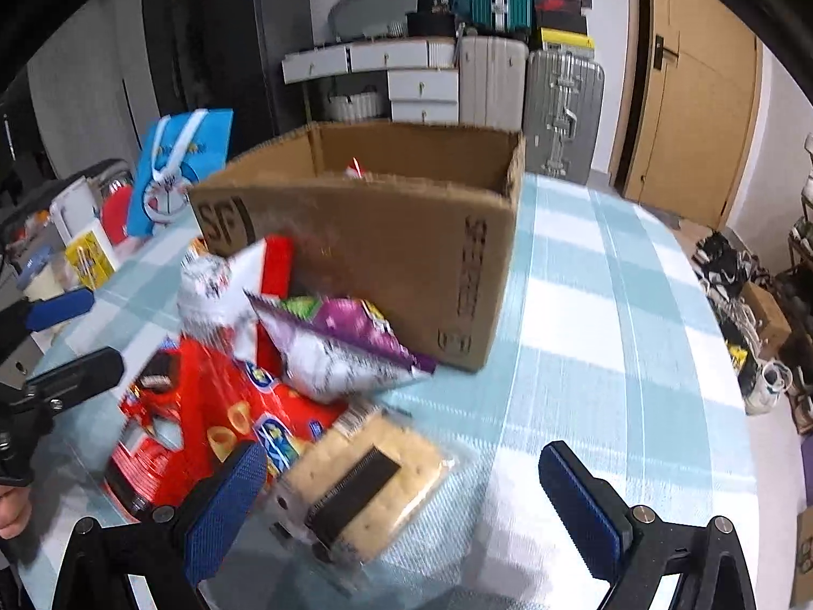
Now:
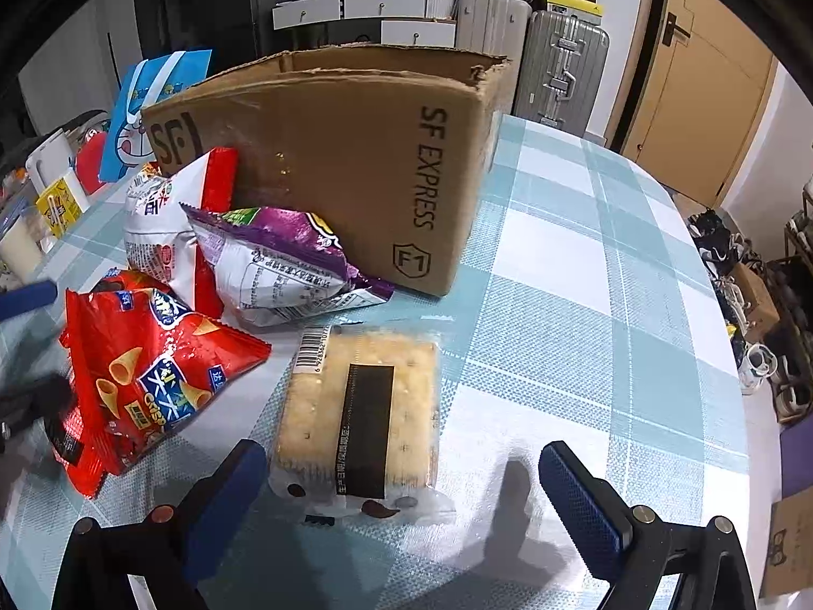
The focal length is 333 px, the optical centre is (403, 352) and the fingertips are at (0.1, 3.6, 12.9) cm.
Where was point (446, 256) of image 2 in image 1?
[484, 339]
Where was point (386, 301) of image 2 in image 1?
[430, 376]
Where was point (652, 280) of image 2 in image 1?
[661, 331]
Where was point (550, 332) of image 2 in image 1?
[572, 393]
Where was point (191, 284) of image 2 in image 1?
[252, 359]
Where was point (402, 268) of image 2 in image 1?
[446, 348]
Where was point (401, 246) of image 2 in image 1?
[445, 330]
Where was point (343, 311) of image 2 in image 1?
[395, 387]
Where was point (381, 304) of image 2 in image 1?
[426, 379]
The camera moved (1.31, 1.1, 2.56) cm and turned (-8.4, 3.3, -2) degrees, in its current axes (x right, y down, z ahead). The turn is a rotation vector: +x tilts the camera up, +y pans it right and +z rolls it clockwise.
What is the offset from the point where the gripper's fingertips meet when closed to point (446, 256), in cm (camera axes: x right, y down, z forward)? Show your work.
In image 1: (484, 339)
Lens distortion: too large to triangulate
Depth by eye: about 13.5 cm
Right of the camera: about 1.8 cm
Down from the camera: about -4.1 cm
From the fingertips = (right, down, depth) - fingertips = (1.8, -4.1, 13.5) - (0.1, 3.6, 12.9) = (1.7, -7.7, 0.6) cm
Would closing now pinch that exact spot? no
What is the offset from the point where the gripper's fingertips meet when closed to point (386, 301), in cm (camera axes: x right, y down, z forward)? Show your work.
In image 1: (430, 376)
Lens distortion: small
With the camera's turn undone = (430, 376) rotated by (8.4, -3.3, 2) degrees = (411, 328)
Parallax in y = 328 - 301 = 27 px
Pixels from centre = 328 - 352 = -24 px
Depth = (focal length * move down - pixels from centre * move ahead) / parallax = (333 * 1.1 - (-24) * 2.56) / 27 = (366.3 - (-61.44)) / 27 = 427.74 / 27 = 15.8 cm
Right of the camera = (x - centre x) * depth / focal length = (386 - 403) * 15.8 / 333 = -0.8 cm
Down from the camera = (y - centre y) * depth / focal length = (301 - 352) * 15.8 / 333 = -2.4 cm
From the fingertips = (right, down, depth) - fingertips = (-0.8, -2.4, 15.8) - (0.1, 3.6, 12.9) = (-0.9, -6.0, 2.9) cm
Would closing now pinch that exact spot? no
